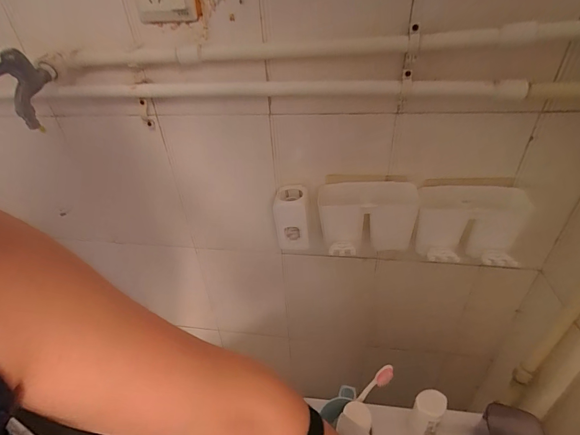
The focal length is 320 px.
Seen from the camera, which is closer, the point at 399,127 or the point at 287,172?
the point at 399,127

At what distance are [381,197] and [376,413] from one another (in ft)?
1.148

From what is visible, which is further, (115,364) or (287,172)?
(287,172)

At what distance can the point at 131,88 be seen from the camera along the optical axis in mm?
474

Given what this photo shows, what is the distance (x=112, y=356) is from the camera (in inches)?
7.66

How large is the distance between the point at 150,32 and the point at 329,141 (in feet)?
1.050

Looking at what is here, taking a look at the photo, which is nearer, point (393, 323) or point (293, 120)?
point (293, 120)

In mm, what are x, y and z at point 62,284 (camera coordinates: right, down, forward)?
(-129, 38, 181)

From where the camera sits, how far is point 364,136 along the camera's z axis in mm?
526

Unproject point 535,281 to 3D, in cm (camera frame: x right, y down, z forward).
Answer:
(48.3, 12.6, 62.9)

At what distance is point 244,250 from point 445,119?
45.6cm

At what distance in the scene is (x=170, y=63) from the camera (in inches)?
18.72

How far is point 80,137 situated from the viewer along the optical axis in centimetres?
59.6

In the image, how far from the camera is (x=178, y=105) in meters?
0.490

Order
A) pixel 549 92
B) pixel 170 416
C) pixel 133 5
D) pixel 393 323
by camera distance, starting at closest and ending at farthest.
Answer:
pixel 170 416 → pixel 549 92 → pixel 133 5 → pixel 393 323

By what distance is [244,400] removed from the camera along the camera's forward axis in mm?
269

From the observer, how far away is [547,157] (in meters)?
0.498

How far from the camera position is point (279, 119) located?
20.30 inches

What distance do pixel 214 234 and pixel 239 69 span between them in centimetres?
35.6

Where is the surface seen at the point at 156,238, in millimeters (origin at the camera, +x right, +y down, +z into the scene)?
(-299, 47, 715)

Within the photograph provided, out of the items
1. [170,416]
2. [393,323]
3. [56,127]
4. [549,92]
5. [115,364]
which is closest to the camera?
[115,364]

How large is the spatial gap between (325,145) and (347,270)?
11.04 inches

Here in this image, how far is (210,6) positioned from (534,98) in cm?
45.9
